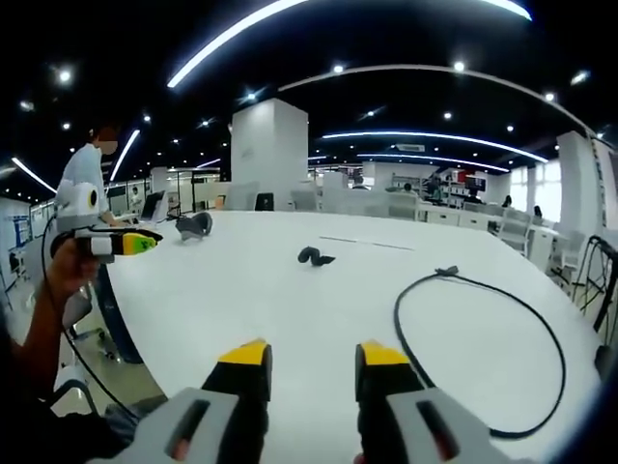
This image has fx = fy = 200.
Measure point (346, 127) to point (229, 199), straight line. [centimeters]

Just about 404.9cm.

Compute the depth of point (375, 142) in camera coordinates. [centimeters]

Close to 492.0cm.

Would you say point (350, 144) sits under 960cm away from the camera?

Yep

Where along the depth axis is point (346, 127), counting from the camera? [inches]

Roughly 175.8in from the viewpoint.

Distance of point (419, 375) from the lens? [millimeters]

Its depth is about 139mm.

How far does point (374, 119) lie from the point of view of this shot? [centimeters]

It's 387.2cm away.

